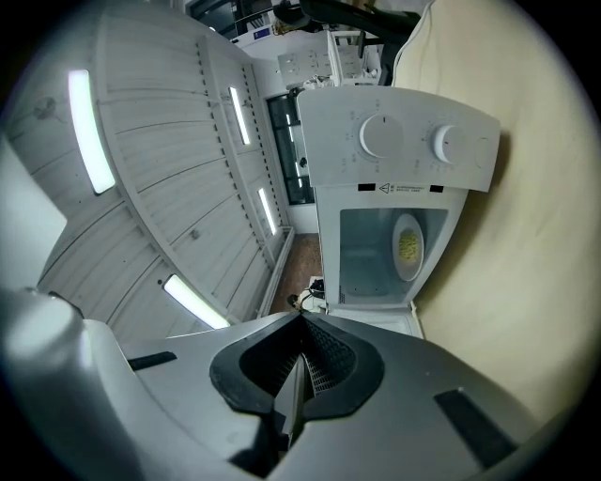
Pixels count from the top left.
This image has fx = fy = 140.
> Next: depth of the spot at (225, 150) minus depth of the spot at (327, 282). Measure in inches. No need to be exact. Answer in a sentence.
Behind the spot at (327, 282), at a greater camera distance, sits the spot at (225, 150), by 79 inches.
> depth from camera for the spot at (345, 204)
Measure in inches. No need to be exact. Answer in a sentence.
The z-distance from the camera to the spot at (345, 204) is 7 inches.
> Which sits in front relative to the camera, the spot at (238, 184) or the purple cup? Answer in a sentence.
This photo doesn't show any purple cup.
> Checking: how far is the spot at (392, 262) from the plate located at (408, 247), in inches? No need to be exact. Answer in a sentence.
In the real scene, the spot at (392, 262) and the plate located at (408, 247) are separated by 6 inches, point to point.
